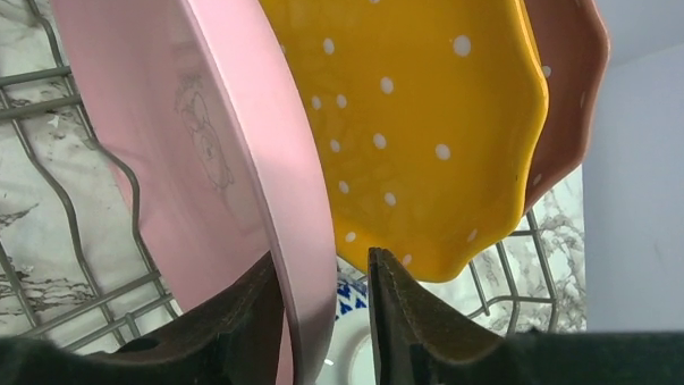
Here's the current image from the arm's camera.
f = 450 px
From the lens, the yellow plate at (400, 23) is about 20 cm away.
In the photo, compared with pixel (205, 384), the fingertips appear higher.
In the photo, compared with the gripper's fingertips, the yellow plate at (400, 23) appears higher.
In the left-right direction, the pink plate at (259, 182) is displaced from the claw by 1 cm left.
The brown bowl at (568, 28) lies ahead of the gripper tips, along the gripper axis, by 10 cm.
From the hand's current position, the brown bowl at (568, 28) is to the right.
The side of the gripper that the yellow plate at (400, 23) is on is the right.
